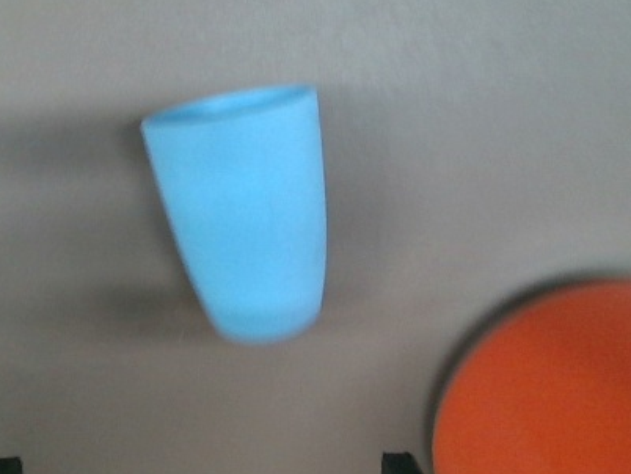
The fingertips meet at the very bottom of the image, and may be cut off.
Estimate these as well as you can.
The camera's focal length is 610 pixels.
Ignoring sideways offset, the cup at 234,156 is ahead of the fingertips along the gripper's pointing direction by 90 millimetres.
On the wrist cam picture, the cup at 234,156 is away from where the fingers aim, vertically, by 85 millimetres up.
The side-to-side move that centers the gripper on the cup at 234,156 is 8 millimetres right.
